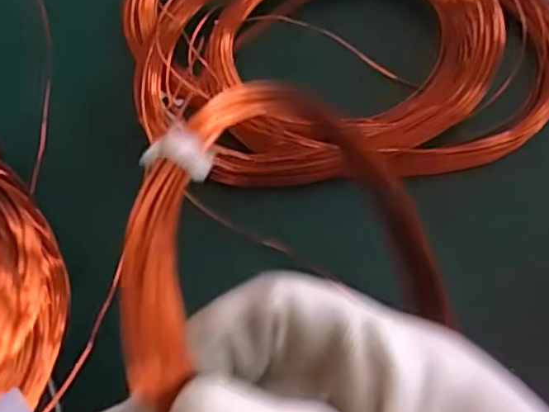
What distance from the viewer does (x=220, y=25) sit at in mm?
275

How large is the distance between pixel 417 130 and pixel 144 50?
0.129m

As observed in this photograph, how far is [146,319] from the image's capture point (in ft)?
0.389

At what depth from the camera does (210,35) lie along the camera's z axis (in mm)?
275

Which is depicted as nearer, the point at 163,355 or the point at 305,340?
the point at 163,355

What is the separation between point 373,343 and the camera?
14.1cm

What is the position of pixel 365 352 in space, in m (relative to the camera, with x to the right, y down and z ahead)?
(0.021, 0.034, 0.140)

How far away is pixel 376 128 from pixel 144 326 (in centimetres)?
16.9

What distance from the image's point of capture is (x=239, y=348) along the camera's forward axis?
137mm

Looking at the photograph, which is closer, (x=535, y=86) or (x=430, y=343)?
(x=430, y=343)

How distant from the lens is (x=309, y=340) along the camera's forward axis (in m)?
0.142

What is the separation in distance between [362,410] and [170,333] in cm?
4.8

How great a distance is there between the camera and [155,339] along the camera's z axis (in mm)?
119

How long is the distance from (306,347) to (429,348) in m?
0.029

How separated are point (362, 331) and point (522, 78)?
184mm

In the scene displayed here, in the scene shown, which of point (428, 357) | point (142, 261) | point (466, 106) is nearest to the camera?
point (142, 261)

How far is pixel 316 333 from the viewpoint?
14.2 cm

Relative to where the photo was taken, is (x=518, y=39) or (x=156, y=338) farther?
(x=518, y=39)

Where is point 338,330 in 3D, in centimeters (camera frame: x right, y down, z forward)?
(1.5, 2.9, 14.1)

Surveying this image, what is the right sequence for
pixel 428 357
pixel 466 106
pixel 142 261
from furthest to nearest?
pixel 466 106 > pixel 428 357 > pixel 142 261

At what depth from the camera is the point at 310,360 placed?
5.56 inches

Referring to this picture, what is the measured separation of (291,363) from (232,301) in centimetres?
2.0

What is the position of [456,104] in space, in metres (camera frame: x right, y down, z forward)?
(0.078, -0.044, 0.264)
